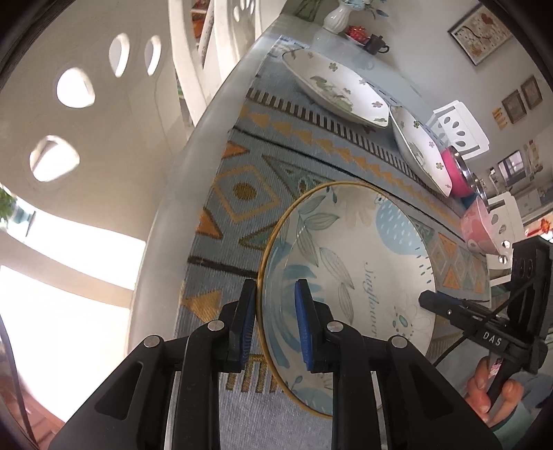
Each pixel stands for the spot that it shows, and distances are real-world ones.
the point at (419, 175) / the point at (109, 176) distance	41.6 cm.
the point at (388, 316) / the point at (326, 81) distance	35.4 cm.
the point at (251, 155) / the point at (168, 116) distance	16.9 cm.
distance camera to the point at (326, 81)	28.7 cm.
the point at (168, 116) range from camera	24.2 cm.
